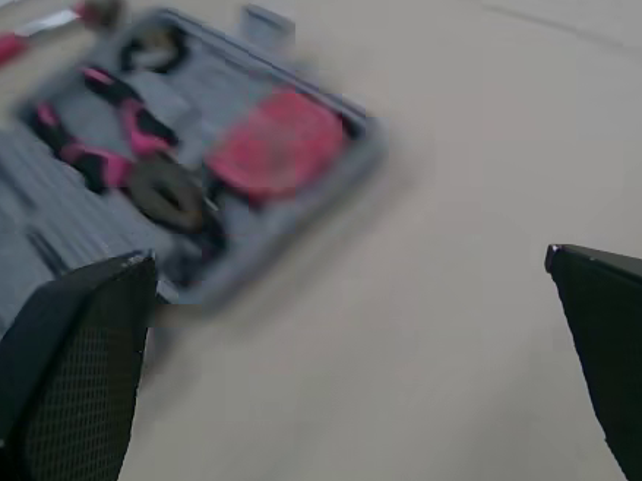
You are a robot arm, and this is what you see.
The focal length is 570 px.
The distance from the camera to point (x=158, y=388) is 0.214 m.
Of point (x=263, y=69) and point (x=237, y=234), the one sitting further away is point (x=263, y=69).
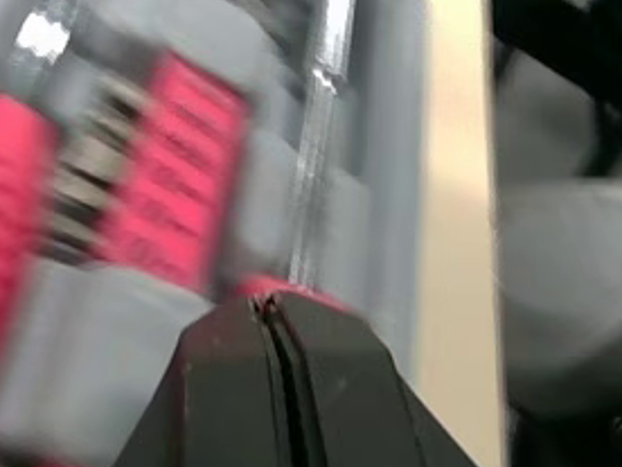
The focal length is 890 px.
The distance from the camera to point (x=289, y=25) is 0.179 m.
Of point (x=366, y=386) and point (x=593, y=459), the one sitting further away is point (x=593, y=459).
